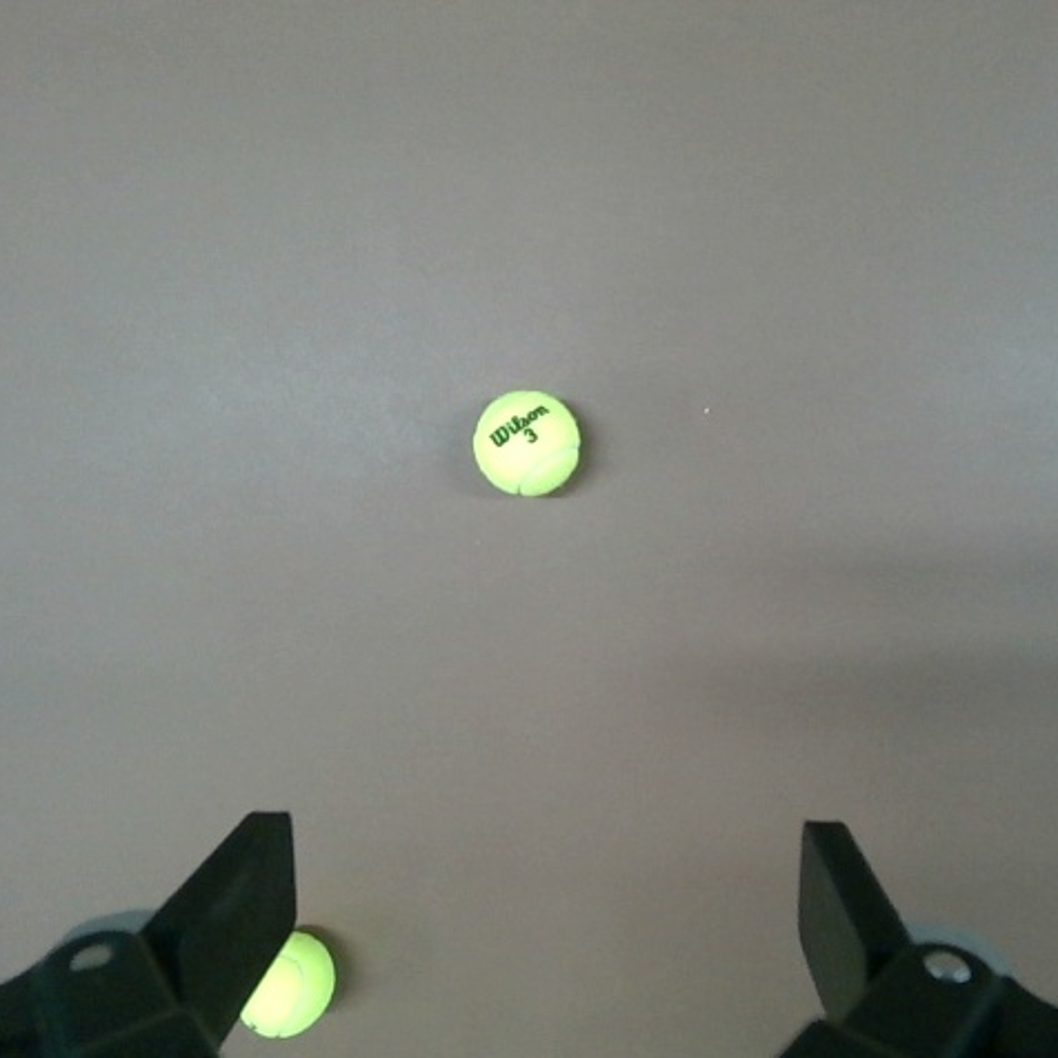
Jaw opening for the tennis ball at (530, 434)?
Around 6.6 cm across.
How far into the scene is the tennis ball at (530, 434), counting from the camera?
Looks like 53.7 cm.
